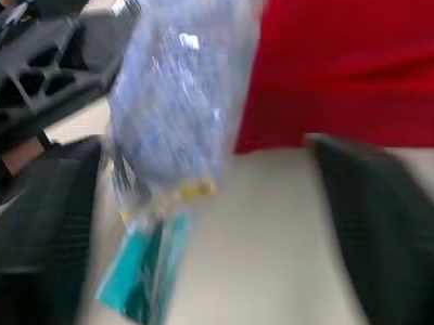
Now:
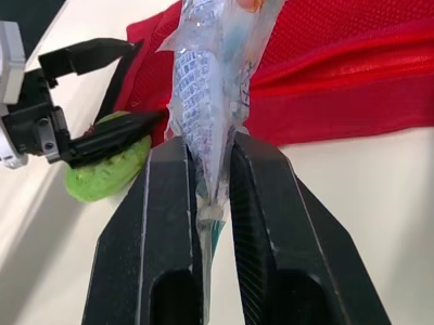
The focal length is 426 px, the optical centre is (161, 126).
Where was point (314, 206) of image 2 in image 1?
on the gripper
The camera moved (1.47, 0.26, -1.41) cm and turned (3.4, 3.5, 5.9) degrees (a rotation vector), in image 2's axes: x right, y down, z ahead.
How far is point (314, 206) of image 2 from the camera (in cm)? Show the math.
Same point in image 1: it moves with the camera, so can't triangulate
Depth ≈ 6.8 cm
